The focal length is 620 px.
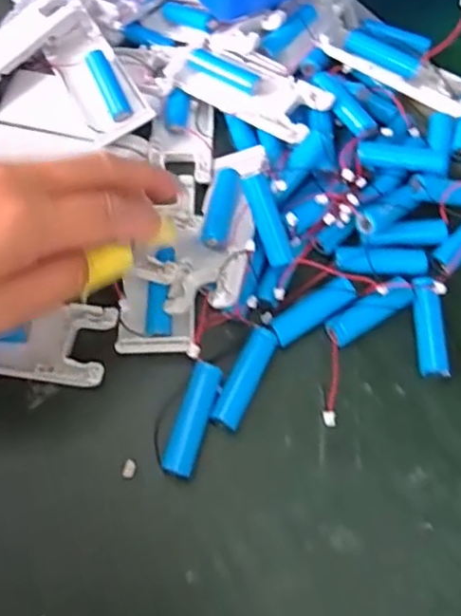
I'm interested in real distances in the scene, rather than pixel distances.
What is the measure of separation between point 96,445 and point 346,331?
0.137 meters

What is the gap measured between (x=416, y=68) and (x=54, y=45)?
9.49 inches

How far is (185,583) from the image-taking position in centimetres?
30.5

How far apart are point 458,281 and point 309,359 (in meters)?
0.097

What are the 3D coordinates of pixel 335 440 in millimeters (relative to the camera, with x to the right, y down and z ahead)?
(51, 60, 328)

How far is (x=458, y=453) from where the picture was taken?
12.86 inches

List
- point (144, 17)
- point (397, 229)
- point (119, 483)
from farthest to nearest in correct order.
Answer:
point (144, 17) > point (397, 229) > point (119, 483)

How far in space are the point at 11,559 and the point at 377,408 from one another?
0.594 feet

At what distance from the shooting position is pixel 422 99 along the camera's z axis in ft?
1.243

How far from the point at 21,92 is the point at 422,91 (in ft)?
0.853

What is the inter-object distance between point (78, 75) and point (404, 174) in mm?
214

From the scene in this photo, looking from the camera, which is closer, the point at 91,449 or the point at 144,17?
the point at 91,449

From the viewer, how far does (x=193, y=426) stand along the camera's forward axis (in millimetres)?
318

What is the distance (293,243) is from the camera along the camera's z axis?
13.68 inches

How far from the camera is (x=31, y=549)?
1.029 feet

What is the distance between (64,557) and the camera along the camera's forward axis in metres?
0.312

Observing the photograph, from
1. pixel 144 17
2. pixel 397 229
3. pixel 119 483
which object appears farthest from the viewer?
pixel 144 17

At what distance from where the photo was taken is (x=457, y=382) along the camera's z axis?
1.110 ft

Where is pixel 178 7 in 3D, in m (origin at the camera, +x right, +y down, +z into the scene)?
(-0.037, -0.213, 0.408)

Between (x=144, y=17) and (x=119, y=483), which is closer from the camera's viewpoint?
(x=119, y=483)

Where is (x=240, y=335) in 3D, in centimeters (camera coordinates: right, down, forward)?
(0.5, 1.1, 34.6)

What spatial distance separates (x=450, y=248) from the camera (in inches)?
13.91
